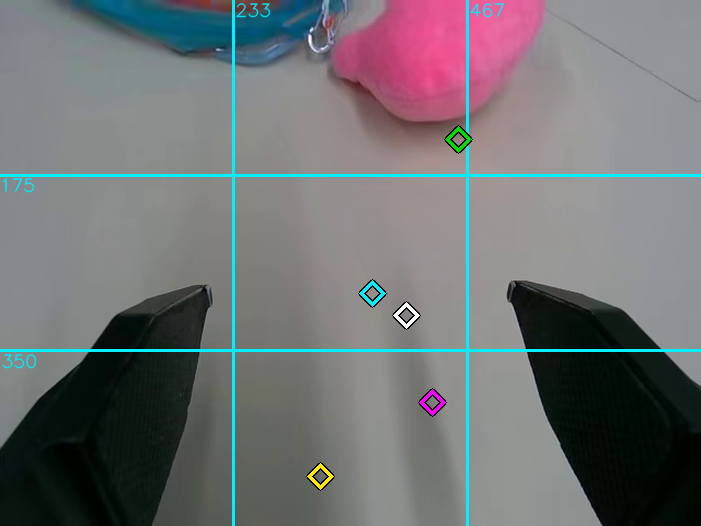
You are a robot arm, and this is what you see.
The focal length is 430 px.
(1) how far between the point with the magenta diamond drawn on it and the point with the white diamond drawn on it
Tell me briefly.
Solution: roughly 3.6 cm
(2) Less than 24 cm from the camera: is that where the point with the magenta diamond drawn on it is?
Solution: yes
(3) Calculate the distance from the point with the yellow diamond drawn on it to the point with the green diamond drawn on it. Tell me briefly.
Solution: Roughly 17.6 cm.
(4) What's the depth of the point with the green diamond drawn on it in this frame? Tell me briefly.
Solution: The camera is 23.0 cm from the point with the green diamond drawn on it.
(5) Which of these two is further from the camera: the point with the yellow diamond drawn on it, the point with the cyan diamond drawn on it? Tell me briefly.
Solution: The point with the cyan diamond drawn on it is further.
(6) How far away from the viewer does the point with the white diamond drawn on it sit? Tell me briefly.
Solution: About 18.0 cm.
